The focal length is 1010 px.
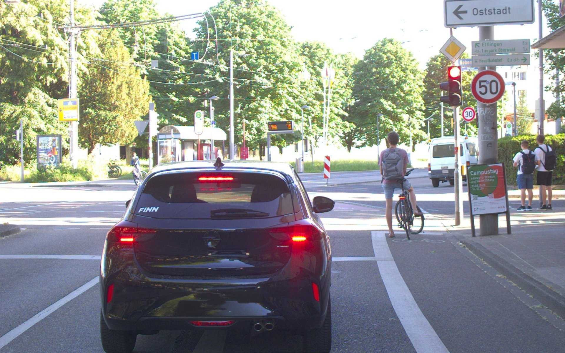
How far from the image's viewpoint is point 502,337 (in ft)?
27.4

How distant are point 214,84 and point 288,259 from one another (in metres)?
67.6

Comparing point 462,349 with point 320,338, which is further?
point 462,349

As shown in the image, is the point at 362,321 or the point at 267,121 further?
the point at 267,121

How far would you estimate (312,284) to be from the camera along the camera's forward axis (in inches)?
274

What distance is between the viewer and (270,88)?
7739 cm

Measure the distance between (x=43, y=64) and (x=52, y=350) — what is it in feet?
172

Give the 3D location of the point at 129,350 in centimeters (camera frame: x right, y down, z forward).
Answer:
(-109, 127, 729)

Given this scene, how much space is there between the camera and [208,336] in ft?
26.4

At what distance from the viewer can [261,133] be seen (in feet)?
250

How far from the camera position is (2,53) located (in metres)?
59.1

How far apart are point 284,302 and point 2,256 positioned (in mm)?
8671

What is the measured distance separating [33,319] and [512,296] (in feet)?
16.2

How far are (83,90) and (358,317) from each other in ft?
158

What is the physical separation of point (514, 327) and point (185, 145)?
5082 centimetres

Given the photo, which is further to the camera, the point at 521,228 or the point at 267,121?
the point at 267,121

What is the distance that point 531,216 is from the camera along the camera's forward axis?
908 inches

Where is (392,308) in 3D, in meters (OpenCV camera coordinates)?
(1.09, 1.32, 9.84)

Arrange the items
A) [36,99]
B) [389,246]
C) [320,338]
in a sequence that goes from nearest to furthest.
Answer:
[320,338] < [389,246] < [36,99]

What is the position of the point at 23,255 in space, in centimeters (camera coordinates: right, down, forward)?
(-370, 118, 1452)

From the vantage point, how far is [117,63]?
64139mm

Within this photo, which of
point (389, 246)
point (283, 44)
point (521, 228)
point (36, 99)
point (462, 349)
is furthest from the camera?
point (283, 44)

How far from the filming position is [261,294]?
693 cm
